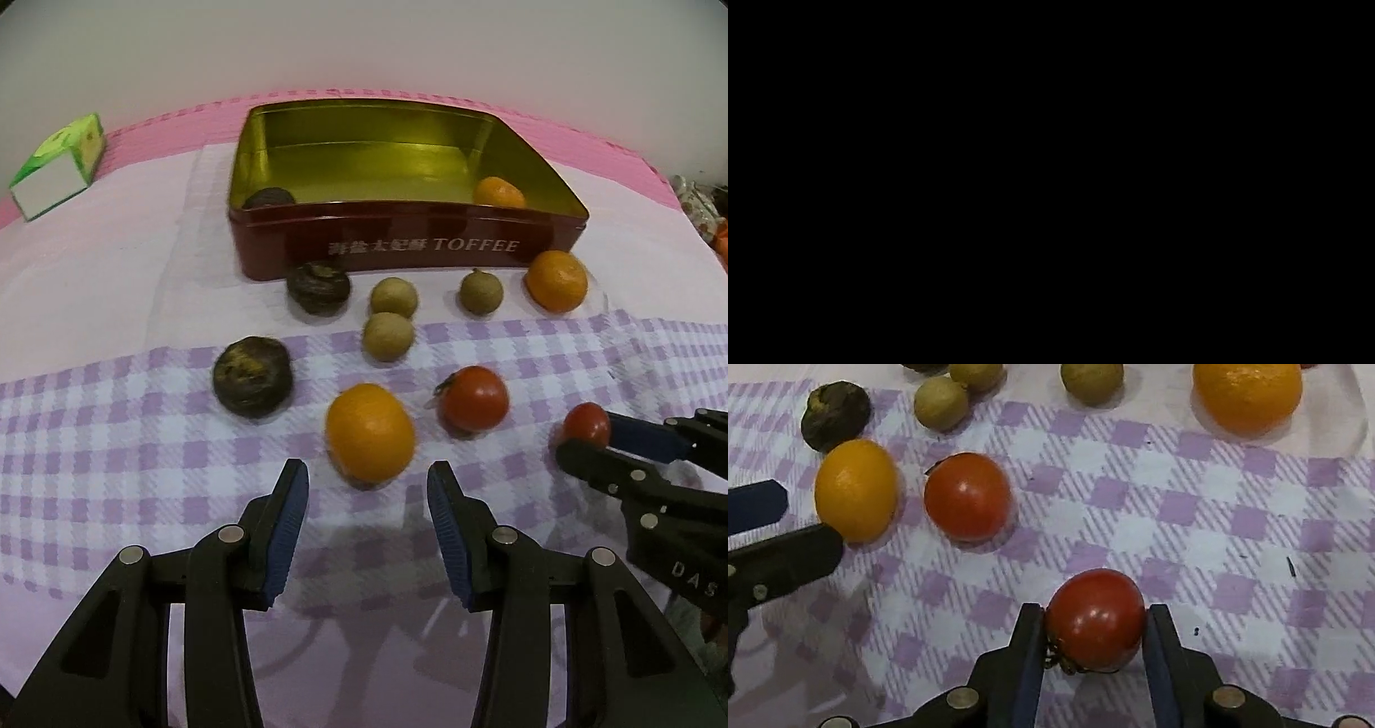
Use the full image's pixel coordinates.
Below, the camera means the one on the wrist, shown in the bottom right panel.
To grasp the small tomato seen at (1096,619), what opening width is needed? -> About 0.028 meters
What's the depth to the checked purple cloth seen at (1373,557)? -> About 0.117 meters
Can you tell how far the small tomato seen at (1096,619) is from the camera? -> About 0.108 meters
